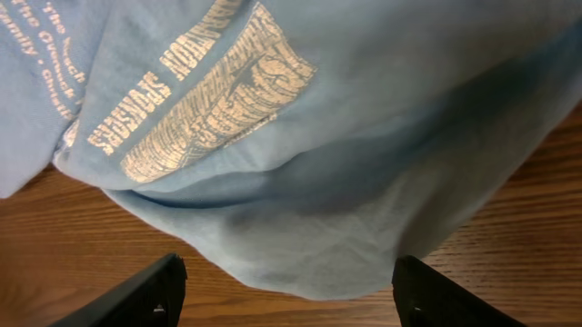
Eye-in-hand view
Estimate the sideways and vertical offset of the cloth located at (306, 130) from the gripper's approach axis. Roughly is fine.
1cm right, 4cm up

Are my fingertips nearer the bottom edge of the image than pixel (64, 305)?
no

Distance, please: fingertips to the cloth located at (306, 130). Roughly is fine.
~5cm

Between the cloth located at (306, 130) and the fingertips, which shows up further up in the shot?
the cloth located at (306, 130)

